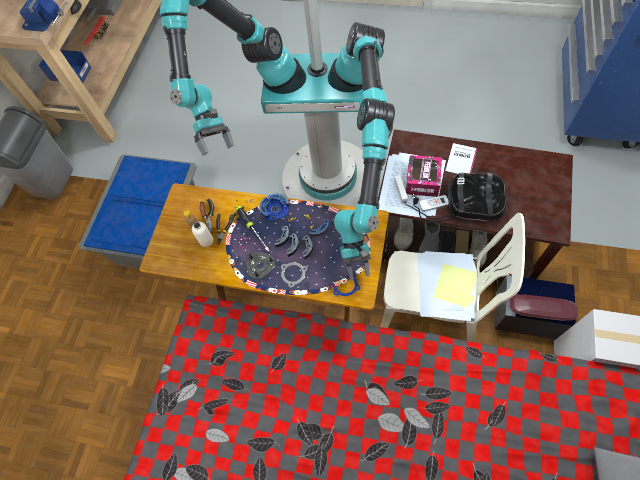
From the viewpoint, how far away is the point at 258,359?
198.7 centimetres

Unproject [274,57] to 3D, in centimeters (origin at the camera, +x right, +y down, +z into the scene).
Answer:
(-18.4, -73.7, 198.4)

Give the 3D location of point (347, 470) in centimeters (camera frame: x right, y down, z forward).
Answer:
(10.0, 83.5, 177.9)

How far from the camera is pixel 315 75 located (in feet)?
7.06

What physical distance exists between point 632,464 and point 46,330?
8.792 ft

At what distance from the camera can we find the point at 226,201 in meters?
1.98

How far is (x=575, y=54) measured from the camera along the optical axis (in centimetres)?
273.3

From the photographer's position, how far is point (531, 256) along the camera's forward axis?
249.0 cm

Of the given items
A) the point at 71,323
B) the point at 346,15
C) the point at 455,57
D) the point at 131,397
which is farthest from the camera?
the point at 346,15

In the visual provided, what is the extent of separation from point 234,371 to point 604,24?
2284mm

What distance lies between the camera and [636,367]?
1.88 m

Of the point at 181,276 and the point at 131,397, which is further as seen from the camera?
the point at 131,397

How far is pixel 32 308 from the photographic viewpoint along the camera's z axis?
2657 millimetres

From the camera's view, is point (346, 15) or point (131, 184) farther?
point (346, 15)

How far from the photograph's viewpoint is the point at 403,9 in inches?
138.56

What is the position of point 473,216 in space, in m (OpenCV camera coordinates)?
(0.632, -0.097, 2.022)

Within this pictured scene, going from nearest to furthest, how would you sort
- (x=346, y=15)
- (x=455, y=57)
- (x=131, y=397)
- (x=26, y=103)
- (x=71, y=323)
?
1. (x=131, y=397)
2. (x=71, y=323)
3. (x=26, y=103)
4. (x=455, y=57)
5. (x=346, y=15)

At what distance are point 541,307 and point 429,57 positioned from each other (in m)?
1.90

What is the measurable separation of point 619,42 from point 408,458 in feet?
6.56

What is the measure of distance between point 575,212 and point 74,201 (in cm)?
288.8

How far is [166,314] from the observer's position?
2.58 m

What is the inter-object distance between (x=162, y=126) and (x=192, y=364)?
5.869 ft

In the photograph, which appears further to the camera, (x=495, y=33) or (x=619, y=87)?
(x=495, y=33)
